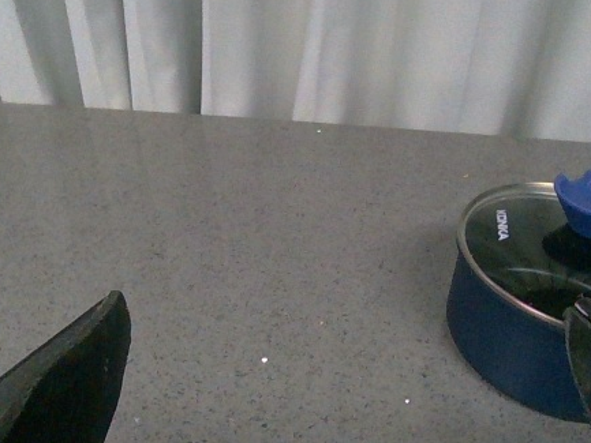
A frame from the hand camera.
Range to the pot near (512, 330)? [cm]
34.2
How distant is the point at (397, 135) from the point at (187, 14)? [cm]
31.8
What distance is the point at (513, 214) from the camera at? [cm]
40.8
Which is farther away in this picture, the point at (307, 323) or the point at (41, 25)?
point at (41, 25)
